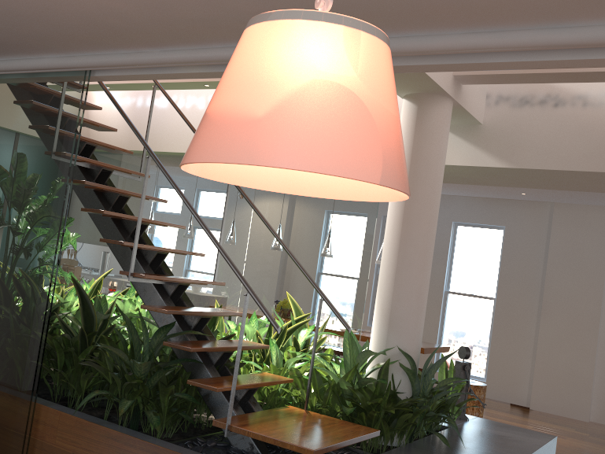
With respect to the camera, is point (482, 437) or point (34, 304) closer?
point (34, 304)

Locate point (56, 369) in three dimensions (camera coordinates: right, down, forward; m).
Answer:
(-1.43, 0.82, 3.98)

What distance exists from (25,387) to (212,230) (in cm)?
281

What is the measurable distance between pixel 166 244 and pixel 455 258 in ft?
16.1

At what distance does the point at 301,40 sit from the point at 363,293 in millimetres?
4729

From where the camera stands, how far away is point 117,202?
15.1ft

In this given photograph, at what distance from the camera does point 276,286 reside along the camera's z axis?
19.7 ft

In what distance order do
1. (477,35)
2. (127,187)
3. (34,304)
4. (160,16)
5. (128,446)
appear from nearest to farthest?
(477,35) → (160,16) → (128,446) → (34,304) → (127,187)

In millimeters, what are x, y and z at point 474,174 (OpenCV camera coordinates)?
(1328, -410, 5491)

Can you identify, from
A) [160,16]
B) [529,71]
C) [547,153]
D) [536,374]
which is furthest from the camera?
[536,374]

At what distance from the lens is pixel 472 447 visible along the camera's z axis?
15.0 feet

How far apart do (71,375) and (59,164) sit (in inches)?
48.1

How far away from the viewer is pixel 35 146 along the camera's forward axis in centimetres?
405

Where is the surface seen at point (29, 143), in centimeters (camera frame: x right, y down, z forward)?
(-163, -50, 408)

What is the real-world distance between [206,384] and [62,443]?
907mm

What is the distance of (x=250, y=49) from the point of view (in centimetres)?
100

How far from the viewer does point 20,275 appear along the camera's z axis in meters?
3.97

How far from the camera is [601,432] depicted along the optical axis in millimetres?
8215

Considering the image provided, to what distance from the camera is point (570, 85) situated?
4.88 meters

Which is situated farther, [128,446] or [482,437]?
[482,437]

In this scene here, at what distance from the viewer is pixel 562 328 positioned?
9084mm

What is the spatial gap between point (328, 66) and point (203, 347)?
2.95 meters

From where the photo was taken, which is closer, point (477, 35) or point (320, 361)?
point (477, 35)
